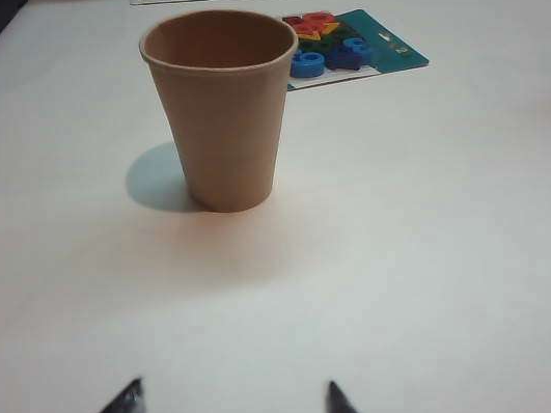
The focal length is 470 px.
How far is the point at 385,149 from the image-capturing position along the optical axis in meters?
0.323

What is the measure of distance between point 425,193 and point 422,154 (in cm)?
4.1

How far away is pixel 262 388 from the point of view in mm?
197

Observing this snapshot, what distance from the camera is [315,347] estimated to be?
21.1 cm

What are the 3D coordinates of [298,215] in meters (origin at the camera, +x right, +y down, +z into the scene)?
(0.013, 0.005, 0.275)

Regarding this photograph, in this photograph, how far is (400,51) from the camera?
1.432ft

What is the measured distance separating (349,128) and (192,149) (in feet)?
0.458

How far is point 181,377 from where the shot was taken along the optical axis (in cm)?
20.1

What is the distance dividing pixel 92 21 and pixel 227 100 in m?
0.342

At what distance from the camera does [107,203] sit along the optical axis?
0.280 m

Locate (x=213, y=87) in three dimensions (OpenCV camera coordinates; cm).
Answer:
(-2.8, -5.3, 21.2)

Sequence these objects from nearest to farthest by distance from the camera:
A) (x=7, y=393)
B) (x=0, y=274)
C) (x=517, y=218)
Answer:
(x=7, y=393) < (x=0, y=274) < (x=517, y=218)

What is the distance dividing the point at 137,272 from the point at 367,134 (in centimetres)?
18.7

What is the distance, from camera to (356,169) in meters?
0.307

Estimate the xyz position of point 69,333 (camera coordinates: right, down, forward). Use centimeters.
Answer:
(-9.4, 5.8, 21.6)

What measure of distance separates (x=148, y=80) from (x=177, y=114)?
182mm

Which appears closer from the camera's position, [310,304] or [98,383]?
[98,383]

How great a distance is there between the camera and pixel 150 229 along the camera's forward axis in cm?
26.5

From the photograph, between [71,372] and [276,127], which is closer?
[71,372]

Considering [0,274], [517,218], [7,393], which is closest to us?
[7,393]

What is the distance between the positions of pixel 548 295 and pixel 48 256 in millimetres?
256

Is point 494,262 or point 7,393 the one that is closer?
point 7,393

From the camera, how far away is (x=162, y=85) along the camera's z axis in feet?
0.727
